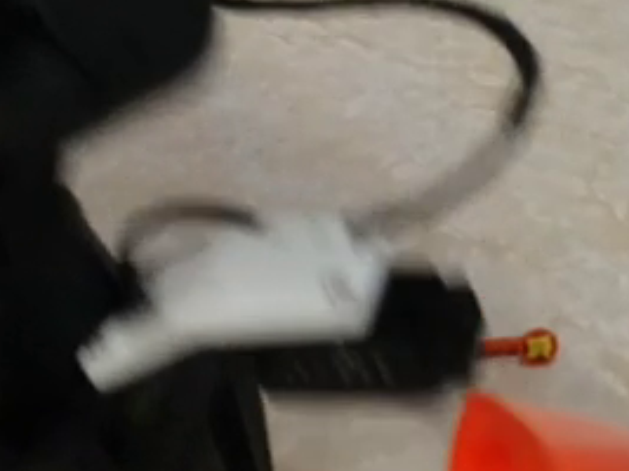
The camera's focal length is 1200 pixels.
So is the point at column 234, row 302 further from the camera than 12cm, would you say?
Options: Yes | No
Yes

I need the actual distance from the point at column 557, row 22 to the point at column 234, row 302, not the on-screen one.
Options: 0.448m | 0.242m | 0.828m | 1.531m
0.448m

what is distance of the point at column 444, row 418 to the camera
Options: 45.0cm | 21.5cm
45.0cm

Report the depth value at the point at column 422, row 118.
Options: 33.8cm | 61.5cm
61.5cm

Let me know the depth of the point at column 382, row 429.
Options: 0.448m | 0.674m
0.448m

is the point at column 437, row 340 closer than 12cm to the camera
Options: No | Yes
No

